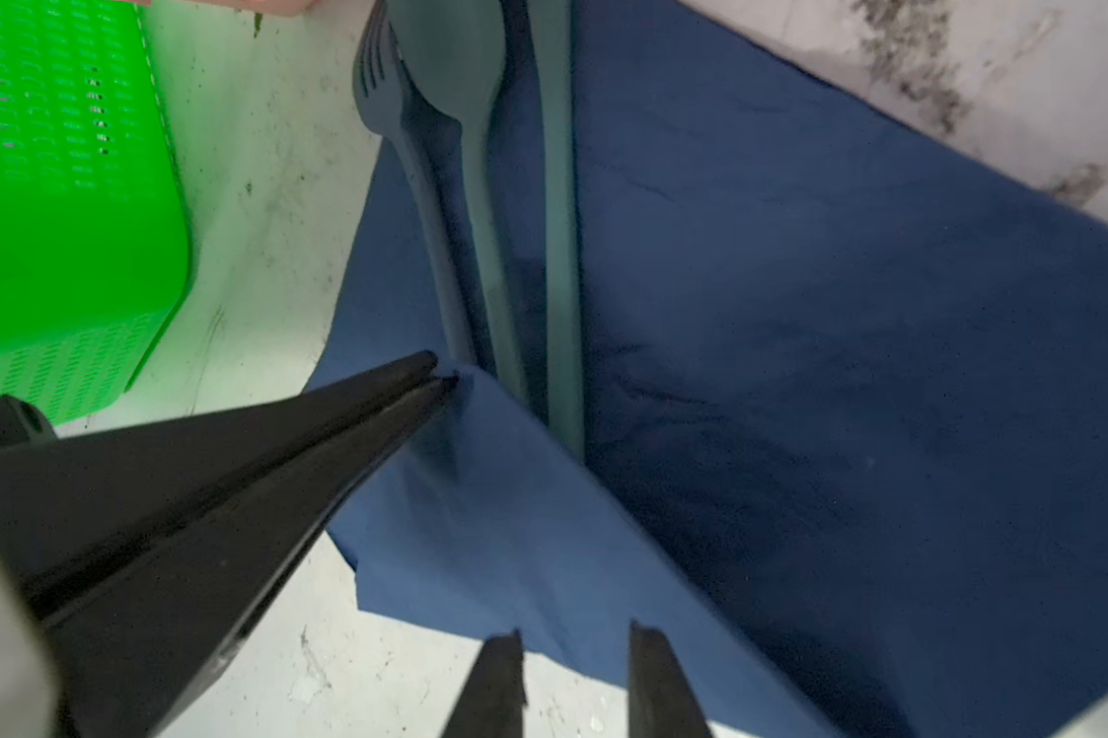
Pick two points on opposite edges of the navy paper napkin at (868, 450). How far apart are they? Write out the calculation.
Actual span: about 10.9 cm
Endpoints: (725, 726), (1010, 179)
Span in pixels = sqrt((1010 - 725)^2 + (726 - 179)^2) = 617 px
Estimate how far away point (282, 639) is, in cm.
28.5
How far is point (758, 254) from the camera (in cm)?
12.6
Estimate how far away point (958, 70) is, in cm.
10.5
